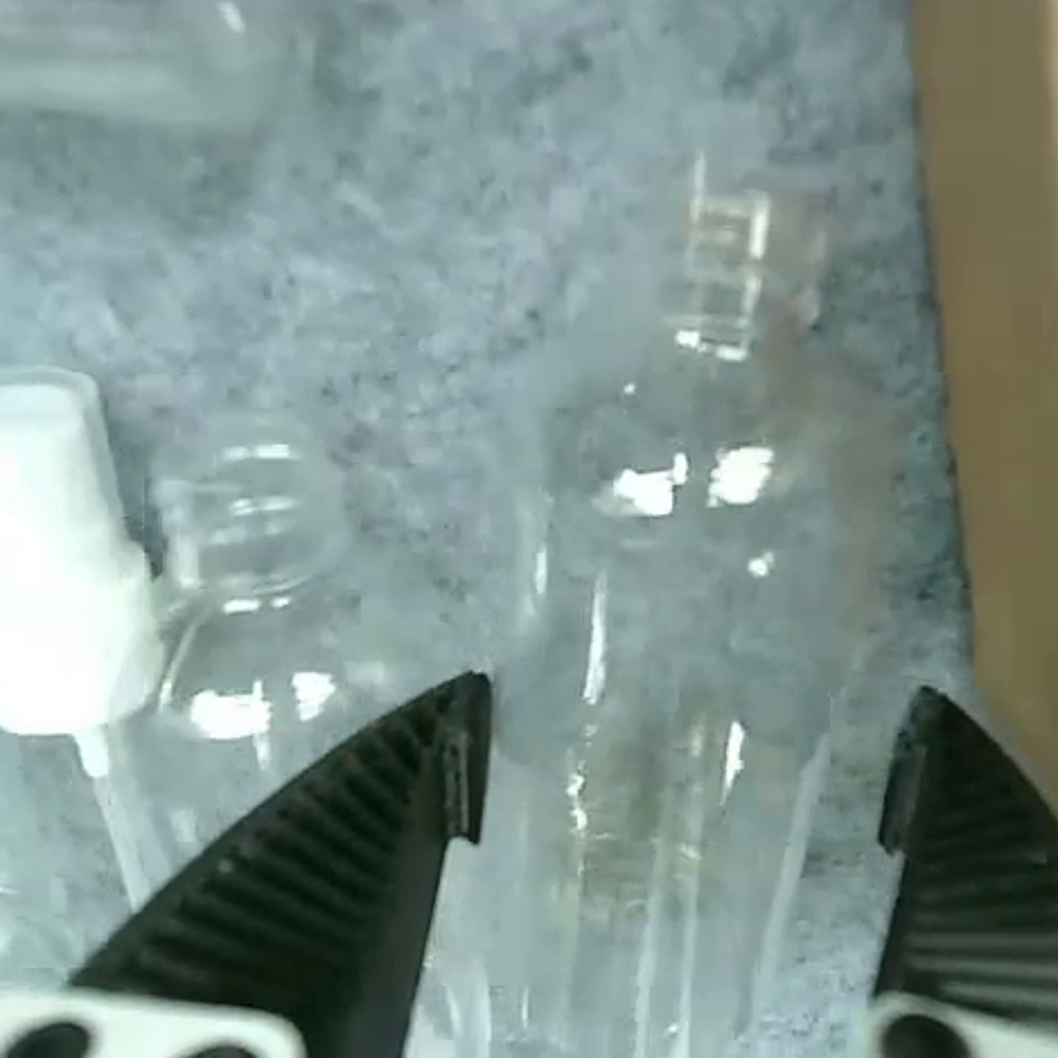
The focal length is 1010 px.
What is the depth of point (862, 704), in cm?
15.1
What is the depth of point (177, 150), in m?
0.11
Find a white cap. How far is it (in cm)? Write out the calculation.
Position in the image: (53, 596)
Edges: (16, 370), (75, 731)
Apparent span = sqrt((75 - 16)**2 + (731 - 370)**2) = 366 px
True span ~ 4.4 cm
Distance from the camera = focal length * true span / apparent span = 1010 * 4.4 / 366 = 12.1 cm
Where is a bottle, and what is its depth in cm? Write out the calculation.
Position in the image: (673, 684)
Edges: (543, 595), (850, 647)
Apparent span = sqrt((850 - 543)**2 + (647 - 595)**2) = 311 px
True span ~ 4.5 cm
Distance from the camera = focal length * true span / apparent span = 1010 * 4.5 / 311 = 14.6 cm
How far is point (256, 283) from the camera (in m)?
0.12
